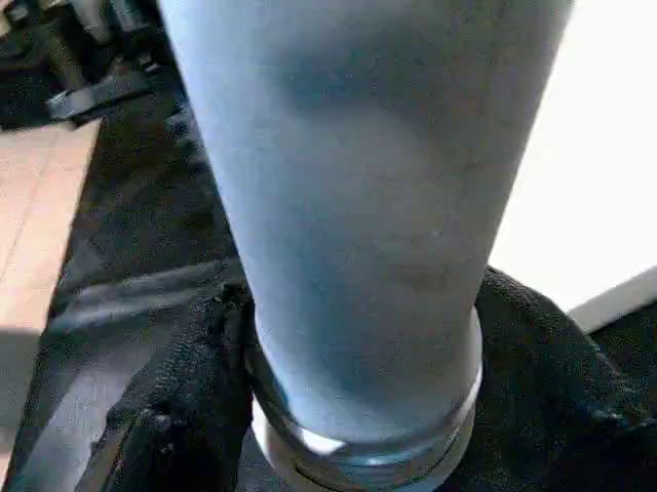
Prompt: Please report the distance between the lens and the spot at pixel (179, 164).
A. 32.0 cm
B. 22.5 cm
Response: B. 22.5 cm

